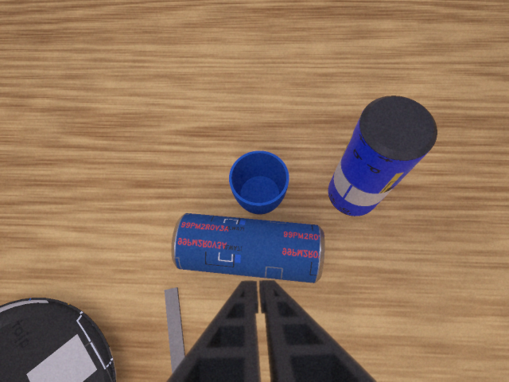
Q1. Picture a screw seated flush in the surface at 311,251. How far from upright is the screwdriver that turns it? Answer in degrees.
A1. Approximately 10 deg

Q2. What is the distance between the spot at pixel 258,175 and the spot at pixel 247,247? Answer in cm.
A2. Approximately 10.0 cm

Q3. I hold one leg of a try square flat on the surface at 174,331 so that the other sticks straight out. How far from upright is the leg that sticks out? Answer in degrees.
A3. Approximately 0 deg

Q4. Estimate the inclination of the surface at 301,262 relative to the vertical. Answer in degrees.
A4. Approximately 60 deg

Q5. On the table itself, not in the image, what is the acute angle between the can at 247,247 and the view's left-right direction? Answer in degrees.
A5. Approximately 6 deg

